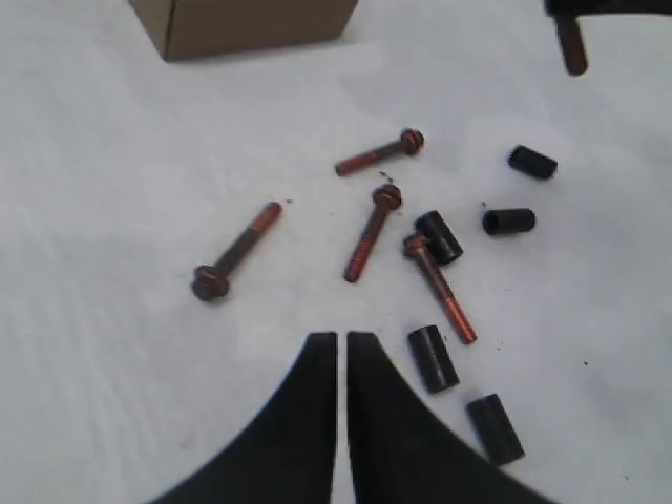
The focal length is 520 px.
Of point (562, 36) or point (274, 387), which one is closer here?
point (562, 36)

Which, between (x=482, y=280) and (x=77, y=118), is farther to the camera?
(x=482, y=280)

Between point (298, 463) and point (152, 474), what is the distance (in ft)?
0.594

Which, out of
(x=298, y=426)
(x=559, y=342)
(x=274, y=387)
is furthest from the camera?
(x=559, y=342)

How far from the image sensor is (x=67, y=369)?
227 mm

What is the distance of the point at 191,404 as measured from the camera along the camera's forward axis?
9.35 inches

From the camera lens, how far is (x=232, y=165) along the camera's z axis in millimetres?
319

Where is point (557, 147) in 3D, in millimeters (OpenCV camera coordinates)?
(192, -72, 454)

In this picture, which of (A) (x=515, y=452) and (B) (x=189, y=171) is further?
(B) (x=189, y=171)

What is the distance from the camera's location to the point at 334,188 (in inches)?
13.32

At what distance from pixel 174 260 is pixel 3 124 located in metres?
0.118

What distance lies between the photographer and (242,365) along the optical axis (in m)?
0.255

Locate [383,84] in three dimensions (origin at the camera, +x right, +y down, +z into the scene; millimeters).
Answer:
(38, -116, 416)

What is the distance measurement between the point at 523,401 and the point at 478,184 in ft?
0.527

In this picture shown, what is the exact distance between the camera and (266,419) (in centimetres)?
8.0

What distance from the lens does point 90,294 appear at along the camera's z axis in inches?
9.73

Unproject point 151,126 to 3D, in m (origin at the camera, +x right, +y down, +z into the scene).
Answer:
(-0.111, -0.062, 0.313)

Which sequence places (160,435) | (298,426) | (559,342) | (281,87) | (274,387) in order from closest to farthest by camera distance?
(298,426), (160,435), (274,387), (559,342), (281,87)

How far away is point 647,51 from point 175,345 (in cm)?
64.7

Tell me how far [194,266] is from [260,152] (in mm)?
94

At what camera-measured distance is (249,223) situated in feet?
0.987

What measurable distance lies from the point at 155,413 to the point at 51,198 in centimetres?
12.1

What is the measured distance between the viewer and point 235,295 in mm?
273
